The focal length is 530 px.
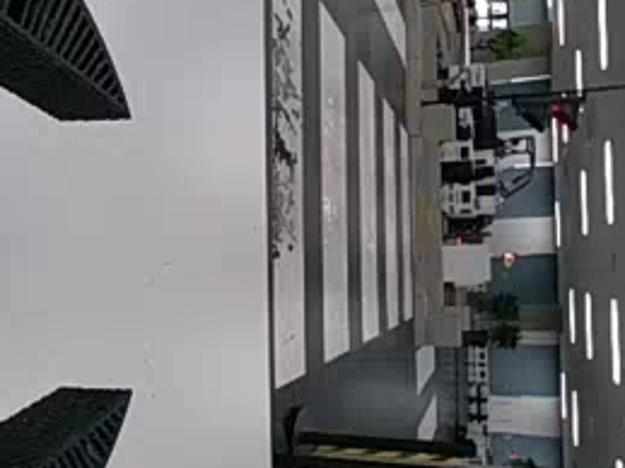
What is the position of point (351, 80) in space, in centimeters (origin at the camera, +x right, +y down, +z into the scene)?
(28.8, -114.7, 396.2)

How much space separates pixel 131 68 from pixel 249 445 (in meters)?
0.385

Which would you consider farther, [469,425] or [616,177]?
[469,425]

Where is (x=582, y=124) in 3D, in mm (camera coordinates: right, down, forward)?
(4945, -2009, 9577)

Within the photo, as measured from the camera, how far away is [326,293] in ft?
10.582

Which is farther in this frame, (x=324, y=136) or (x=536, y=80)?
(x=536, y=80)

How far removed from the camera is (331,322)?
10.740 ft

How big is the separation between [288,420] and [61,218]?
2.426m

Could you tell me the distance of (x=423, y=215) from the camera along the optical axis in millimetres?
7012

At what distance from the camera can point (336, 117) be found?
3.557 m

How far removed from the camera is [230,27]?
55.1 centimetres

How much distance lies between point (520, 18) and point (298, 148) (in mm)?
12505

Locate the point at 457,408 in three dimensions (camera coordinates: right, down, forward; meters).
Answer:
(3.472, 4.210, 12.399)

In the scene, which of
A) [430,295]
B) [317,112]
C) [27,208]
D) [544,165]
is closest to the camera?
[27,208]

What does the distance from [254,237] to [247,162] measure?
0.082m

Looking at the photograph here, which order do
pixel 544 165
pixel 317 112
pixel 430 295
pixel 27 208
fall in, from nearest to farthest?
pixel 27 208 < pixel 317 112 < pixel 430 295 < pixel 544 165

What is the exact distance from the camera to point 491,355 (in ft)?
42.594

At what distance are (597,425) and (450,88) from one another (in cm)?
642.3

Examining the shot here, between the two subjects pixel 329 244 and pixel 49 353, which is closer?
pixel 49 353

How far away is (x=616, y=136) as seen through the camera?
735.7 cm

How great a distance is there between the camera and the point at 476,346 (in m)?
13.105

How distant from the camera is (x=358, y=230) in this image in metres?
4.012

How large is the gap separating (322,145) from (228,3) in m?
2.702
